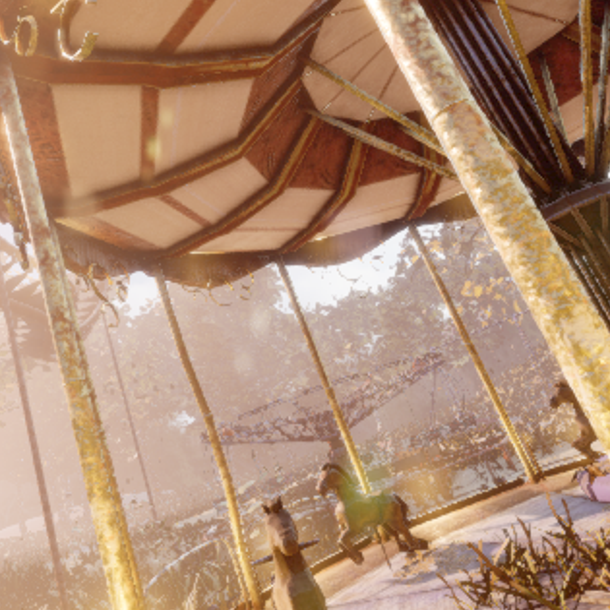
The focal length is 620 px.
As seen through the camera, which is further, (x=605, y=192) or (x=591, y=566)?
(x=591, y=566)

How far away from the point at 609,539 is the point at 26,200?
14.3ft

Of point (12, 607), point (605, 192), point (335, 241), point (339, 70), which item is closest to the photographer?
point (605, 192)

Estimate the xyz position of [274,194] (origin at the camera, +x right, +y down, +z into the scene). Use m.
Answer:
(-0.33, -1.09, 5.89)

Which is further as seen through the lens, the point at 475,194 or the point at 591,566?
the point at 591,566

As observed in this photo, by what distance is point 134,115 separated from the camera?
3766 mm

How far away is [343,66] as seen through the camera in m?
5.21

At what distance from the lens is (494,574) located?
15.0 feet

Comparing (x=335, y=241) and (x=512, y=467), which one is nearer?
(x=335, y=241)

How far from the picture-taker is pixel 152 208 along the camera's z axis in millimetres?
5186

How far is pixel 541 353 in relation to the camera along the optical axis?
2274 inches

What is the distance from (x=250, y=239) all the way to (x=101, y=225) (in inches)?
79.3

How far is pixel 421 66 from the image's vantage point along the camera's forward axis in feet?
4.39

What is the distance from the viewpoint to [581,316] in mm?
1221

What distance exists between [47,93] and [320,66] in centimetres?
213

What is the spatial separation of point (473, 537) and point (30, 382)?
7397 cm

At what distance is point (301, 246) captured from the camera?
7671 mm

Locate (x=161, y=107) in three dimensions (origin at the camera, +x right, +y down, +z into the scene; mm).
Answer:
(-932, -1281, 3764)

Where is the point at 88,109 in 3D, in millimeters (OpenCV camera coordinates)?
(-1347, -1215, 3543)

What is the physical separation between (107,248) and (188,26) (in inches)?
128

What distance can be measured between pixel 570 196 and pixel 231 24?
2.54 meters

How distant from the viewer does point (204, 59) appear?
11.3 ft

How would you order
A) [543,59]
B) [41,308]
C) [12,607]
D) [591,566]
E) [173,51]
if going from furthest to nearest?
[12,607], [41,308], [543,59], [591,566], [173,51]
